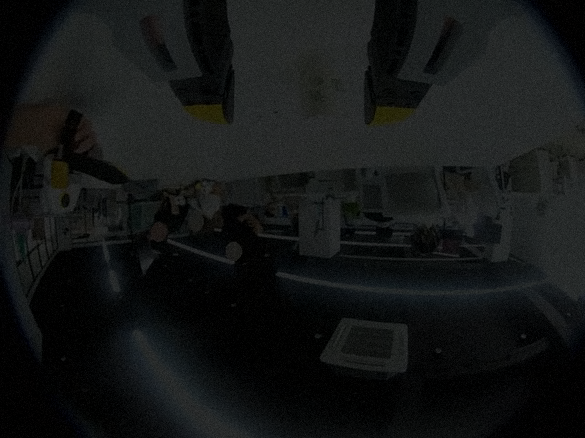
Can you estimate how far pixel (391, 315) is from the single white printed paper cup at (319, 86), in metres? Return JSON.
{"answer_m": 3.31}
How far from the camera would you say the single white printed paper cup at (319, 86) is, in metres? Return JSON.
{"answer_m": 0.16}
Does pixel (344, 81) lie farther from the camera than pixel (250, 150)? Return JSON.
{"answer": false}
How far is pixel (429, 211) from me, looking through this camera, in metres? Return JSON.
{"answer_m": 0.96}
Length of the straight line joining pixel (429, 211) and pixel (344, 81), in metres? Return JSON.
{"answer_m": 1.07}
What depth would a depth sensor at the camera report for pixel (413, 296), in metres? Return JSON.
{"answer_m": 2.93}
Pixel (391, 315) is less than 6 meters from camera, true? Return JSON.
{"answer": true}
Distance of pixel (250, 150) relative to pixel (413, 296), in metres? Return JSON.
{"answer_m": 3.86}
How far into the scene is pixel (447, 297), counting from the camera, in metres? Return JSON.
{"answer_m": 2.59}
